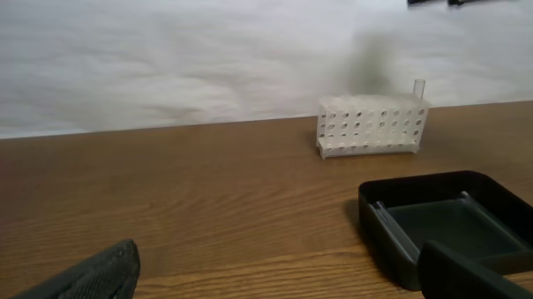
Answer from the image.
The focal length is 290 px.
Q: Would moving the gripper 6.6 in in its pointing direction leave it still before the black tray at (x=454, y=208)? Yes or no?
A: yes
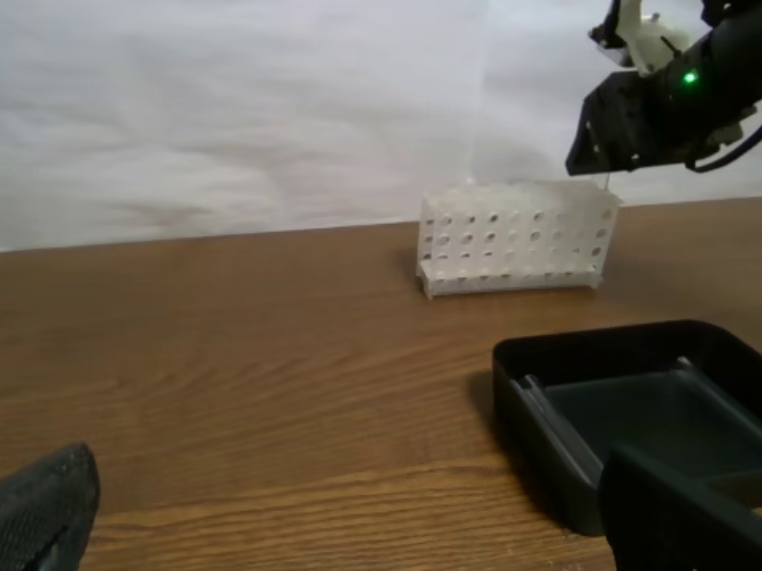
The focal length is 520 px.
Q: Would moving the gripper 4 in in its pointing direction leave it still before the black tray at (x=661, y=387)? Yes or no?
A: yes
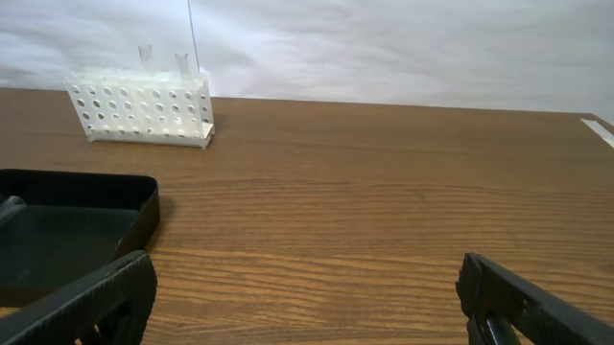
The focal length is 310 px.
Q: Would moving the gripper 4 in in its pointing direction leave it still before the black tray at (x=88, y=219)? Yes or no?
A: yes
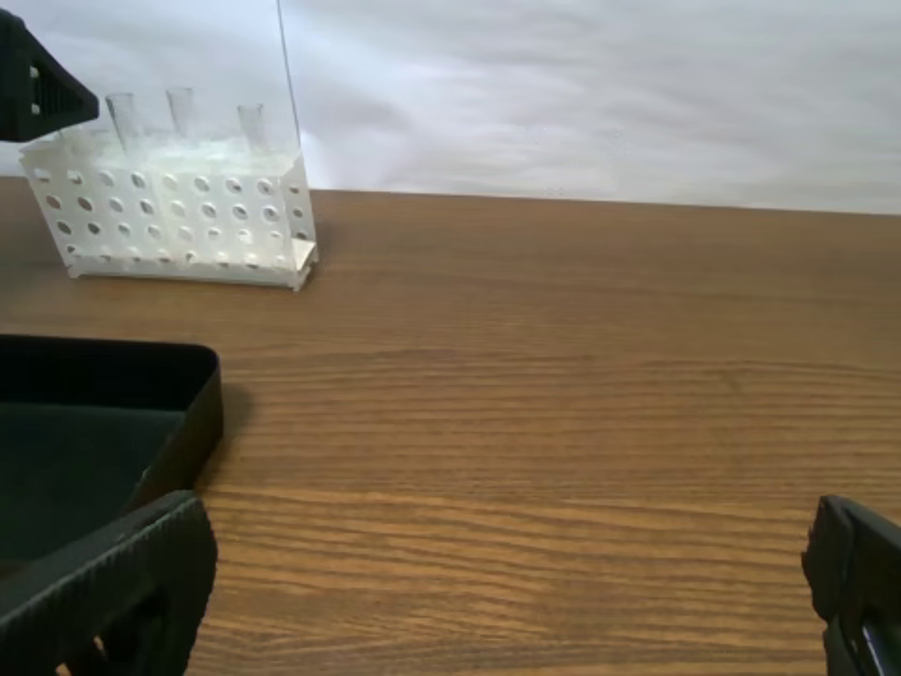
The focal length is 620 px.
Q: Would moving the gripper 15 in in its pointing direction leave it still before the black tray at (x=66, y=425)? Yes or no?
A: no
